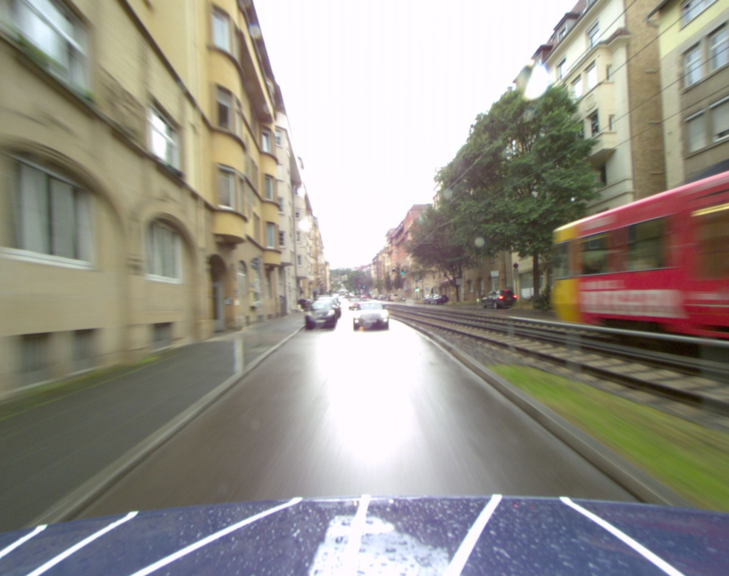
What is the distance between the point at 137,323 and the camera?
8861mm

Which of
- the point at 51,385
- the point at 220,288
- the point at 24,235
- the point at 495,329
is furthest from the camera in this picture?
the point at 220,288

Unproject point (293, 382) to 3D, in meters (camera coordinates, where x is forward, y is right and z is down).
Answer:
(7.81, -1.44, 1.92)

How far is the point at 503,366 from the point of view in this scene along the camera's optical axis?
8.19 metres

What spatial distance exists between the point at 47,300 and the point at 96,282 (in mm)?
1397

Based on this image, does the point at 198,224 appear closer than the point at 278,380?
No

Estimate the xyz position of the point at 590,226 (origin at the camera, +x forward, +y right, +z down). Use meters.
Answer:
(10.52, 6.12, -1.65)

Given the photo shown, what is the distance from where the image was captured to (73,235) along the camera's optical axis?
302 inches

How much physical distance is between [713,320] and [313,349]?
9.85 metres

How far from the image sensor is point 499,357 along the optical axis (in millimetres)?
9503

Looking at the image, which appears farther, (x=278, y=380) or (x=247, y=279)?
(x=247, y=279)

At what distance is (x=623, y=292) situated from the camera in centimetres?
930

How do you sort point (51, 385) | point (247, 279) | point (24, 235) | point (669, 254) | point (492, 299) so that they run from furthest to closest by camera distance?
point (492, 299) → point (247, 279) → point (669, 254) → point (24, 235) → point (51, 385)

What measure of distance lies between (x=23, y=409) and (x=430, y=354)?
322 inches

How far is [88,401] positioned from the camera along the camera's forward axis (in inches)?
240

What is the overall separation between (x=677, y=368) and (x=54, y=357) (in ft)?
37.1

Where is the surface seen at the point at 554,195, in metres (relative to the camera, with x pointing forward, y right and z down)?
(23.13, 11.27, -5.43)

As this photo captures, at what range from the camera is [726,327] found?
6.81 metres

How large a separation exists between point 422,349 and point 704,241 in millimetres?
6773

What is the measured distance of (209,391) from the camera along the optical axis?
6.93 meters

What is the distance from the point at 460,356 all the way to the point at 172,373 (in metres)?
6.47

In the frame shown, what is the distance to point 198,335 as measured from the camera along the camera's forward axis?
42.1ft

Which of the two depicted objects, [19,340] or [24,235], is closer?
[19,340]
